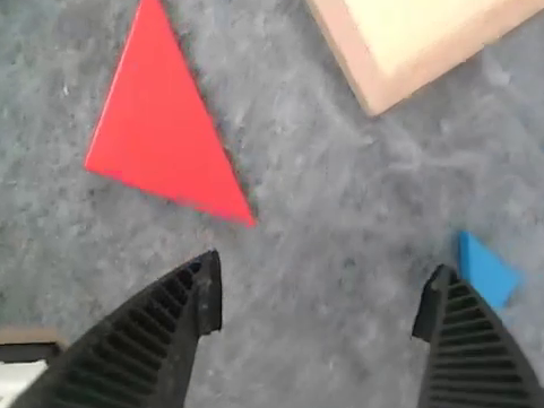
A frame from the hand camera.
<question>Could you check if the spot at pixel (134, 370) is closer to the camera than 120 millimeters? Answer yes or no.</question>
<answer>Yes</answer>
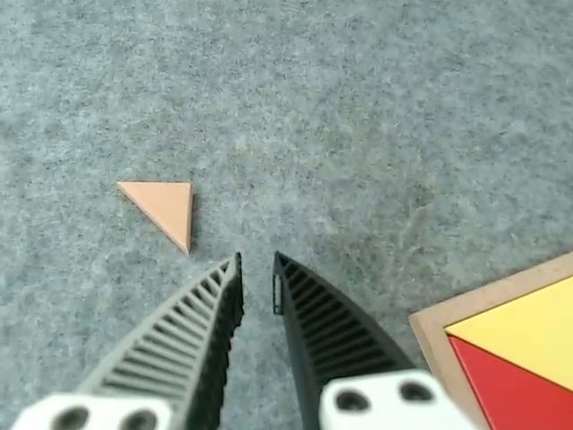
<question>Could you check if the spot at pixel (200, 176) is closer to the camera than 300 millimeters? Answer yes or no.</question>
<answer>Yes</answer>
